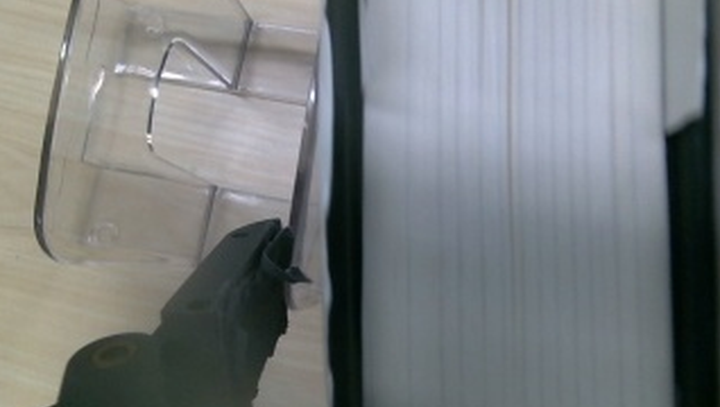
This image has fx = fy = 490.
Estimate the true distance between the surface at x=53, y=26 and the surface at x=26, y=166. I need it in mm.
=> 85 mm
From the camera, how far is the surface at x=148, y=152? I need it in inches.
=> 11.3 in
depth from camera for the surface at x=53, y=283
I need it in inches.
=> 11.3 in
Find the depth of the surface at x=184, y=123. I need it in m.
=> 0.287 m
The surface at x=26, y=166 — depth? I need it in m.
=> 0.297 m
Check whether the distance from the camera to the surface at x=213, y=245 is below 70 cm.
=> yes
